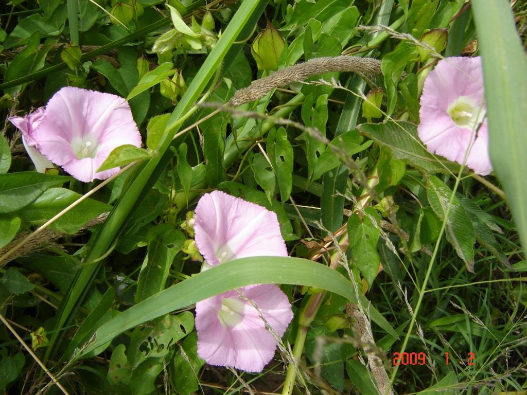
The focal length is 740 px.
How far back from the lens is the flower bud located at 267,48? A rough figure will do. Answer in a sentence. The flower bud located at 267,48 sits 38 centimeters from the camera.
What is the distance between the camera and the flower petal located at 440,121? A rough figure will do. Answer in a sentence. The estimated depth of the flower petal located at 440,121 from the camera is 38 centimeters.
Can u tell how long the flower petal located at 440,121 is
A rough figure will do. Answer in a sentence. Physically, the flower petal located at 440,121 is about 5 centimeters in length.
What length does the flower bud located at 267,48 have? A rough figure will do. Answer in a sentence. In the real world, the longest dimension of the flower bud located at 267,48 is about 2 centimeters.
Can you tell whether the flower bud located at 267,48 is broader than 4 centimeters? No
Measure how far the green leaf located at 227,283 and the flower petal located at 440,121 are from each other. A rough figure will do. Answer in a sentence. The real-world distance between the green leaf located at 227,283 and the flower petal located at 440,121 is approximately 14 centimeters.
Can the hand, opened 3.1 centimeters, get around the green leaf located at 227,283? Yes
